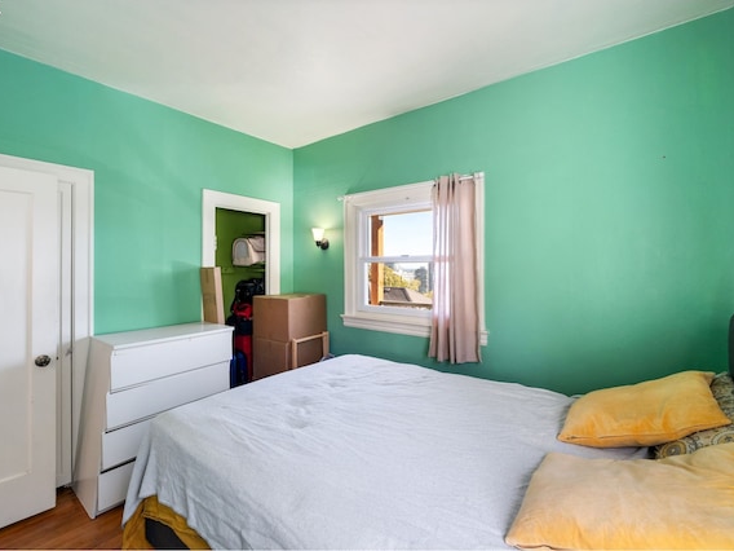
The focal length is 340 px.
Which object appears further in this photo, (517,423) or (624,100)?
(624,100)

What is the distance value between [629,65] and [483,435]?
2.24m

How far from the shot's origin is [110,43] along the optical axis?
1940 mm

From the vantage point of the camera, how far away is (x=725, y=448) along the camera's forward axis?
1.03 meters

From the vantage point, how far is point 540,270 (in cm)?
235

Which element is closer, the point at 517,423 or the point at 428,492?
the point at 428,492

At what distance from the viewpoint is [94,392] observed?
6.92ft

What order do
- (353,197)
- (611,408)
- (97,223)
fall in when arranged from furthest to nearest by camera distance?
(353,197), (97,223), (611,408)

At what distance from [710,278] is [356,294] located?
2382 millimetres

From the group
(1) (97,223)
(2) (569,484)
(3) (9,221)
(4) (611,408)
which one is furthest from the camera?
(1) (97,223)

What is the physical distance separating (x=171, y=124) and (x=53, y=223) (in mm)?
1194

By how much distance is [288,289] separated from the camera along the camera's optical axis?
3.72 meters

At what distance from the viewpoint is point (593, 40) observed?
6.74 ft

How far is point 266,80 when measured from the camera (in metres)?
2.39

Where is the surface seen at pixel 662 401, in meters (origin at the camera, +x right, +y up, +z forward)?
(1.10, -0.47, 1.32)

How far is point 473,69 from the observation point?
232 cm

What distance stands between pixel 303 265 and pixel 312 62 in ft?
6.51

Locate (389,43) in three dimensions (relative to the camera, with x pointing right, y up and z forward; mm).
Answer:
(128, 1356, 2011)

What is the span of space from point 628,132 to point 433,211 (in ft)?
4.08

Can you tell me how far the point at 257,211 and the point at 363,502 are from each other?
2.93 m

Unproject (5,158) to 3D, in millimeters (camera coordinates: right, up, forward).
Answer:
(-2152, 697, 1966)

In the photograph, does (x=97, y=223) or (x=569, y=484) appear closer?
(x=569, y=484)

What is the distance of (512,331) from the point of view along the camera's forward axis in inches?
97.0
